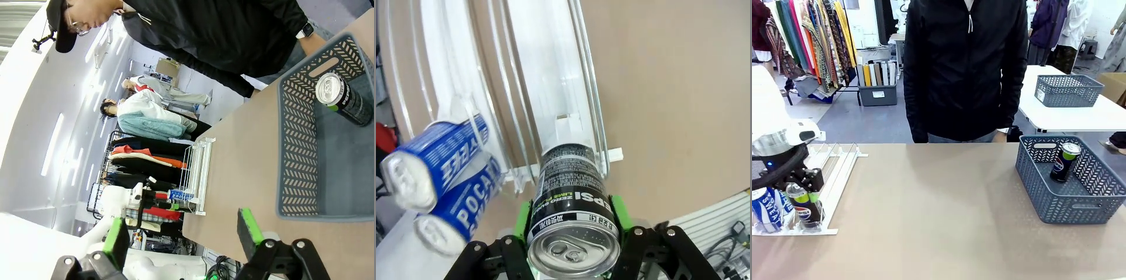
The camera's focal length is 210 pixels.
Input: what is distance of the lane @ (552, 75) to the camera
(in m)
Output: about 0.229 m
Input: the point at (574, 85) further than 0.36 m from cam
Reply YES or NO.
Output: NO
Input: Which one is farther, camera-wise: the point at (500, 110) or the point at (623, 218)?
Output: the point at (500, 110)
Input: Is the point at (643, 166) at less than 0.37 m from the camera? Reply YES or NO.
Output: YES
